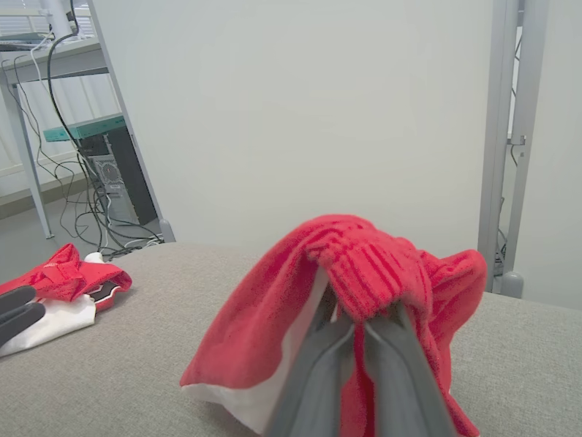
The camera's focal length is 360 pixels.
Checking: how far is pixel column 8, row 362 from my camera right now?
16.6 inches.

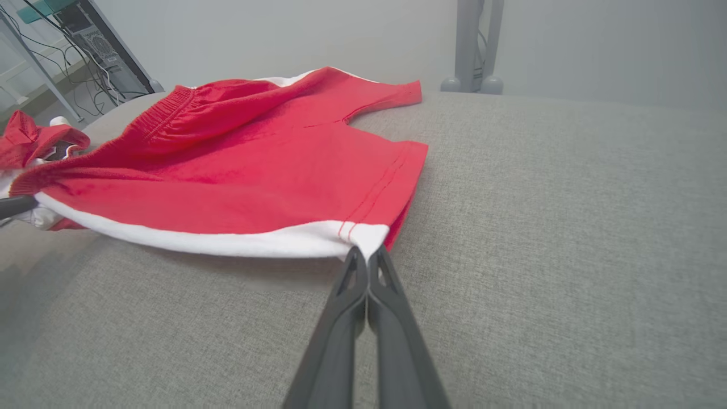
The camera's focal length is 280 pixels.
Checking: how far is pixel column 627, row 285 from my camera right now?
5.4 inches.

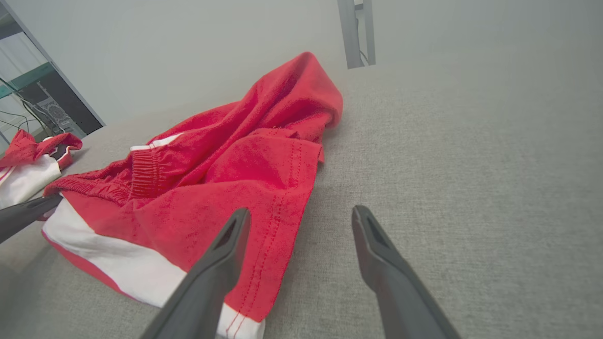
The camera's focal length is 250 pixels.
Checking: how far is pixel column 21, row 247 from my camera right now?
9.6 inches.

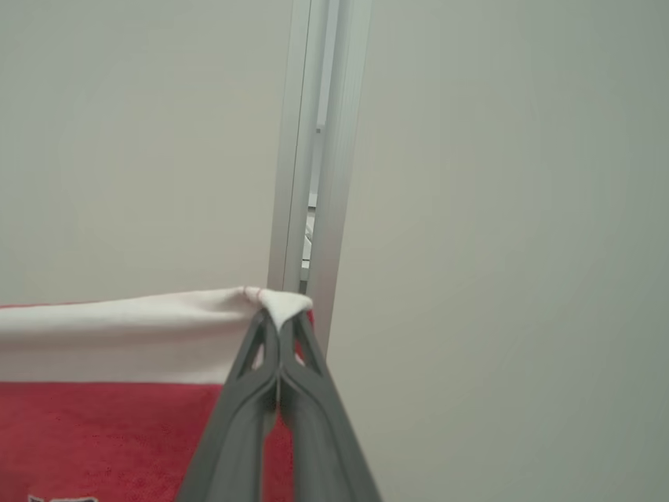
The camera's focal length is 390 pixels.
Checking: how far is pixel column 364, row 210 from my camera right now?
15.3 inches.

